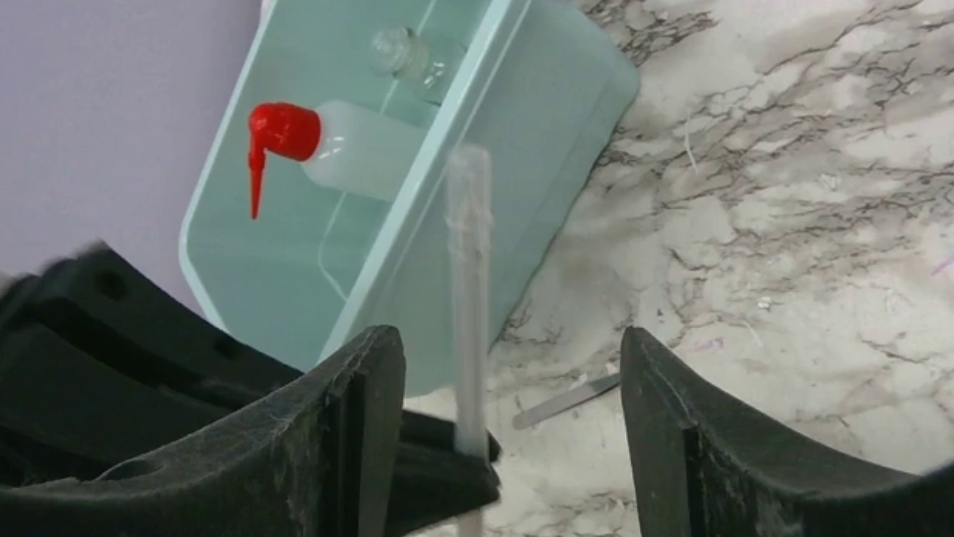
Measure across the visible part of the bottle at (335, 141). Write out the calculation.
Real span ≈ 5.8 cm
Opposite edges: (333, 101), (338, 190)
Span in the image = sqrt((338 - 333)^2 + (190 - 101)^2) = 89 px
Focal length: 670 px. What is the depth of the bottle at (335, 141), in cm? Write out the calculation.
Distance from the camera = focal length * real span / span in the image = 670 * 5.8 / 89 = 43.7 cm
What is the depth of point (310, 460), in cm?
8.8
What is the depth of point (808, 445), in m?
0.081
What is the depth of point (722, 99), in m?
0.374
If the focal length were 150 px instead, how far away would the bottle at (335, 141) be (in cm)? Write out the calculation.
Distance from the camera = focal length * real span / span in the image = 150 * 5.8 / 89 = 9.8 cm
